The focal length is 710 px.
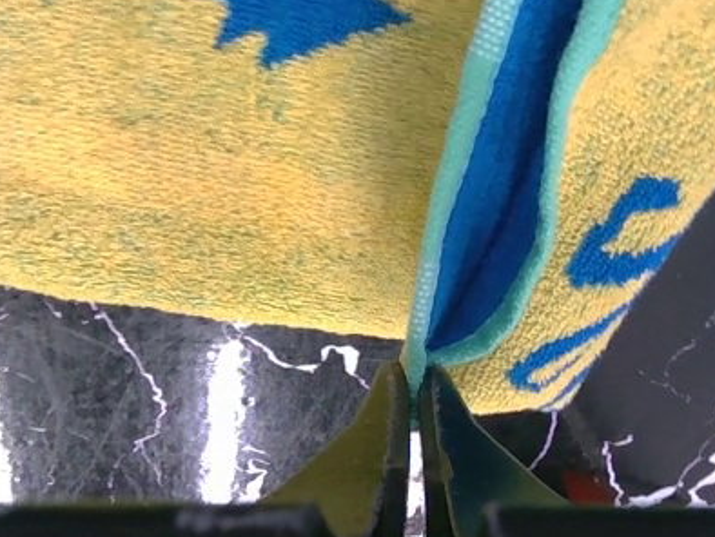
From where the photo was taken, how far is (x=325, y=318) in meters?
0.17

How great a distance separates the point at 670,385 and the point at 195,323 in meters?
0.15

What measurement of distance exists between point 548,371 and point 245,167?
0.08 meters

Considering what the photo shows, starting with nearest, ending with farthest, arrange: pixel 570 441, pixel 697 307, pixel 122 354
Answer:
pixel 122 354 → pixel 697 307 → pixel 570 441

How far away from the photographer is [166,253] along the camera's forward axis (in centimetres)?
15.4

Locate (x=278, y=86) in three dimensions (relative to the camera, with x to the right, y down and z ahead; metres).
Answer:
(-0.015, -0.035, 0.139)

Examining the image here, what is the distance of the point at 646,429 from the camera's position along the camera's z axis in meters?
0.23

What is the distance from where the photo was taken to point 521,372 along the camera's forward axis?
0.15 metres

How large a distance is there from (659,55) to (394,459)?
0.279 ft

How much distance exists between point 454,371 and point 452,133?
49 millimetres

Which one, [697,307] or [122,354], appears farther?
[697,307]

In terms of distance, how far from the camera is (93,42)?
0.13m

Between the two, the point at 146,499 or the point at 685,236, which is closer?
the point at 685,236

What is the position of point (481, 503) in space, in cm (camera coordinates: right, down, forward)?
(1.4, 2.6, 7.7)

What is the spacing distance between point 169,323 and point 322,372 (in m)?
0.04

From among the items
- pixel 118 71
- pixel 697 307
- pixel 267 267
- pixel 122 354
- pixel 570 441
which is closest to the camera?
pixel 118 71

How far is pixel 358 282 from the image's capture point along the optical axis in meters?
0.17

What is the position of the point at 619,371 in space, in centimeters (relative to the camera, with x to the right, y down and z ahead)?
(8.2, 3.2, 21.4)

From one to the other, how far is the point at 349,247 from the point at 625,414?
0.12m

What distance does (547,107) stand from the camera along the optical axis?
5.08 inches

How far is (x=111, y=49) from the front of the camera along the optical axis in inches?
5.17

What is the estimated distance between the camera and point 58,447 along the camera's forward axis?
196 mm

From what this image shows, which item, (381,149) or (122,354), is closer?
(381,149)
